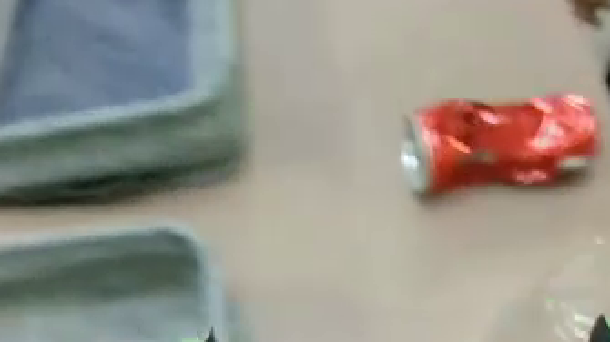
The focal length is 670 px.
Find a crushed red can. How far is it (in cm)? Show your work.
Pixel: (463, 142)
Edge pixels: (402, 150), (597, 133)
Apparent span = sqrt((597 - 402)**2 + (150 - 133)**2) = 196 px
Real span ~ 12.8 cm
Distance = focal length * real span / apparent span = 670 * 12.8 / 196 = 43.8 cm
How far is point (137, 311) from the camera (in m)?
0.355
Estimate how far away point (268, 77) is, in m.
0.480
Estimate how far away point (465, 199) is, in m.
0.432
